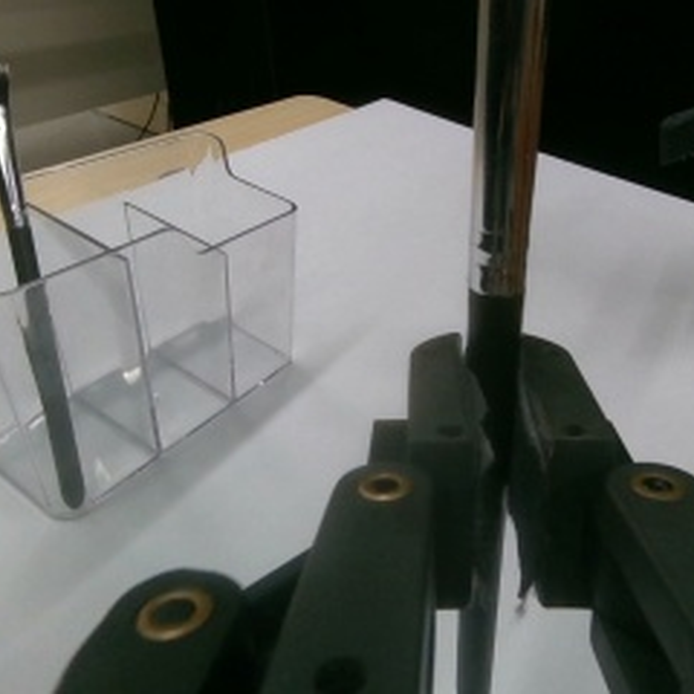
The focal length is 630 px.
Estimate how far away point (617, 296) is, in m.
0.412
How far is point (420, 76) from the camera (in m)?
1.141
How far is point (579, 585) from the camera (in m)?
0.078
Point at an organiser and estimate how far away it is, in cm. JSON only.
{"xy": [93, 357], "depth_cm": 20.4}
